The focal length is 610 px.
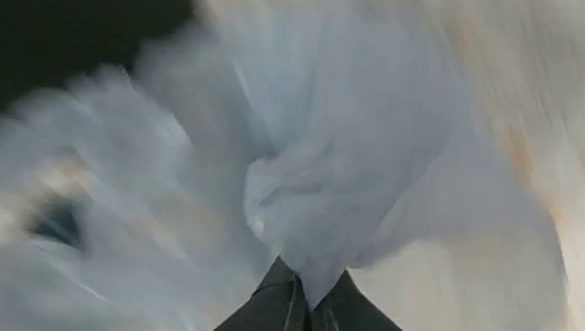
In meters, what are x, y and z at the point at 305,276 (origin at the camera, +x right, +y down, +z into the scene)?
(0.002, 0.021, 0.113)

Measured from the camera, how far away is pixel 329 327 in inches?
3.49

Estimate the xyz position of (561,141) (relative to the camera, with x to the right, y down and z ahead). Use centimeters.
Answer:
(15.7, -1.4, 35.0)

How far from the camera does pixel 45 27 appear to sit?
356 mm

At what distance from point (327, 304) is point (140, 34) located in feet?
1.193

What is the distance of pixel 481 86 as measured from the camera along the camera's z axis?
1.224 ft

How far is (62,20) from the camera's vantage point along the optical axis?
0.366 meters

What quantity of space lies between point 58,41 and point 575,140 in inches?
12.13

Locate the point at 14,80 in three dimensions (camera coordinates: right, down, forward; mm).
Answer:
(-156, -47, 348)

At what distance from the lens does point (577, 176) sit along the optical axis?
0.346m

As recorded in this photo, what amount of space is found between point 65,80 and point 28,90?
0.026 m

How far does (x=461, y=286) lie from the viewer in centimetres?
39.1

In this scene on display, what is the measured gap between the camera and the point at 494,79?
368 mm

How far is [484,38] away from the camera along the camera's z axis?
0.369 meters

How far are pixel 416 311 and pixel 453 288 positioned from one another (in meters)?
0.033

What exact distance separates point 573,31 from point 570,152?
0.069m

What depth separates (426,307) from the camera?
0.406 meters
